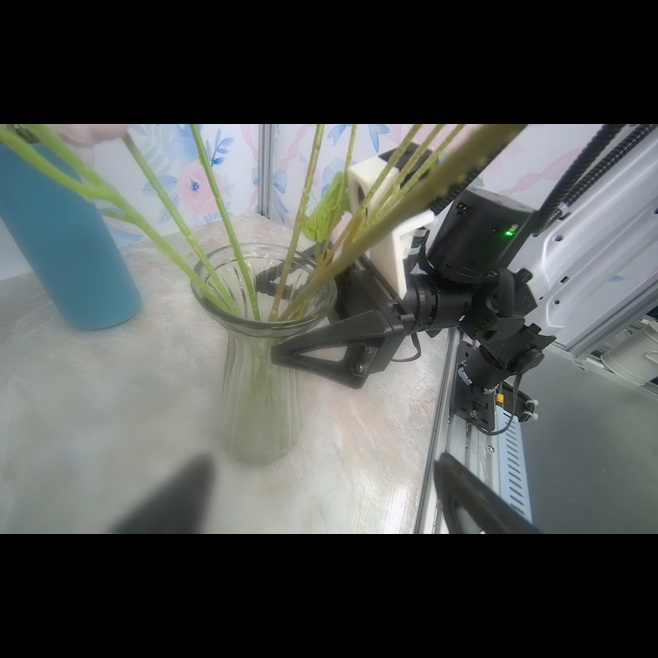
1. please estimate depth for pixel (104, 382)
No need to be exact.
30cm.
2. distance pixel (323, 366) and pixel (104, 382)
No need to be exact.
32cm.
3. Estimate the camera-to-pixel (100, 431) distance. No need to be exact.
27cm.
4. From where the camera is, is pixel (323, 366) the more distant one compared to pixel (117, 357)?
Nope.
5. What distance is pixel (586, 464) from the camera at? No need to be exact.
37cm.
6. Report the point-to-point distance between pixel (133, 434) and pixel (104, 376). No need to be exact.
10cm.
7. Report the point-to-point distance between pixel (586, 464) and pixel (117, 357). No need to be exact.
75cm.
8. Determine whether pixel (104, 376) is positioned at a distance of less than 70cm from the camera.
Yep.
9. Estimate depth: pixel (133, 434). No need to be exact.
27cm.
